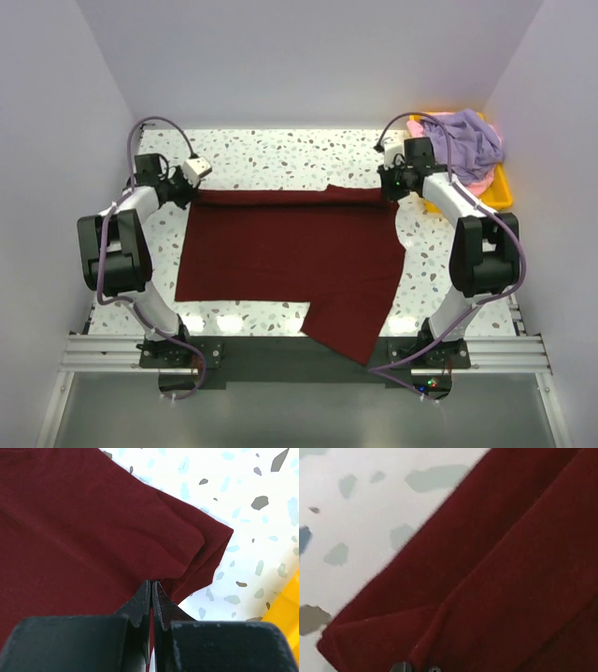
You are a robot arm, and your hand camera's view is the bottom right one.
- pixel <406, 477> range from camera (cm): 21
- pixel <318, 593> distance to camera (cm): 21
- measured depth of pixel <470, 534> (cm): 20
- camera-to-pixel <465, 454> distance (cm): 21
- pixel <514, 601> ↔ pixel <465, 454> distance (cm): 7
